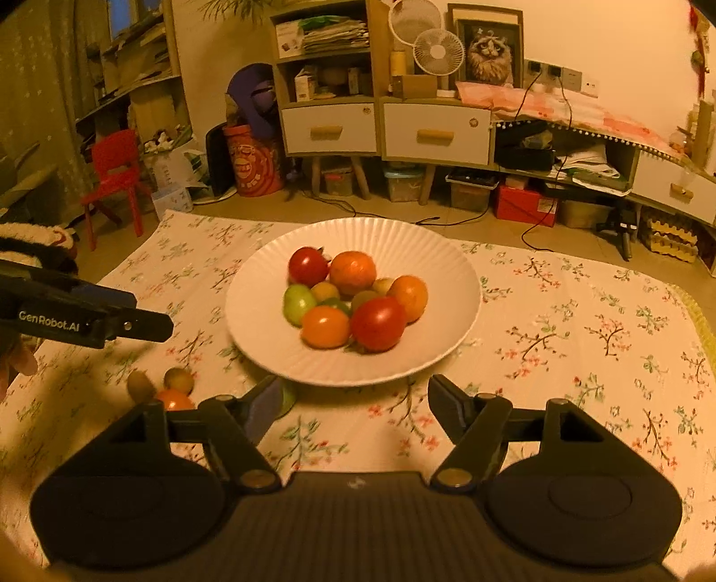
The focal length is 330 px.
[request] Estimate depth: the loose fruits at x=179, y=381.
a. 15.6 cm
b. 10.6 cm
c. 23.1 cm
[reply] c.
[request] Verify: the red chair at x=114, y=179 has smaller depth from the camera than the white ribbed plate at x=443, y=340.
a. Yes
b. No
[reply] b.
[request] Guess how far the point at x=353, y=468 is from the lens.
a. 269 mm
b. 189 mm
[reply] b.
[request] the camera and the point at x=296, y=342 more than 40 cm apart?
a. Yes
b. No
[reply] b.
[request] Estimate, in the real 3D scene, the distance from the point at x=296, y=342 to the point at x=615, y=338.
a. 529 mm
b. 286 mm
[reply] b.
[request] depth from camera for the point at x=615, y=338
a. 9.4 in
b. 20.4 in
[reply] a.
